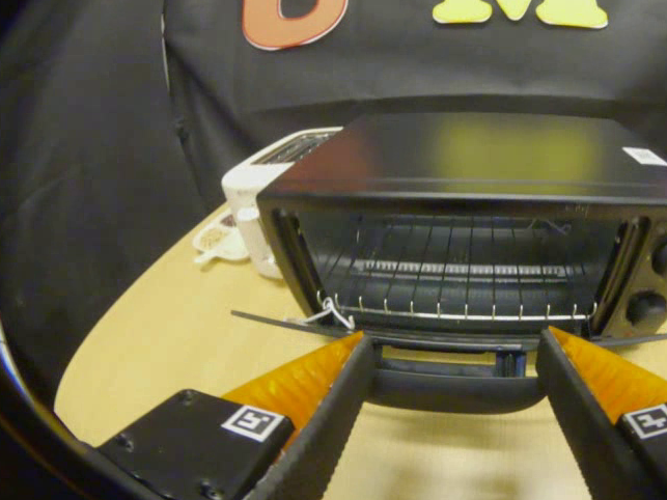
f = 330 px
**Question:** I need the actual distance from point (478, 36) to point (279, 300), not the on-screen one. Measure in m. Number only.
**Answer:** 0.619

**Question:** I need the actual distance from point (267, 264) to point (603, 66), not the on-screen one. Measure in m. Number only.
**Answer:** 0.712

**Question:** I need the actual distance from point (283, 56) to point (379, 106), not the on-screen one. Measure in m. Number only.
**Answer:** 0.264

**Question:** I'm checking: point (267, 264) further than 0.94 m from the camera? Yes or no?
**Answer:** no

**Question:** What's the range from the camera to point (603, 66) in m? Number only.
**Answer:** 0.380

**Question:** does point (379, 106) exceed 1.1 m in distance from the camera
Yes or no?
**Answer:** no

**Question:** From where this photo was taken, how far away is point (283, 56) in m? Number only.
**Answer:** 0.613

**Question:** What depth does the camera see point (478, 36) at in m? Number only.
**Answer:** 0.459

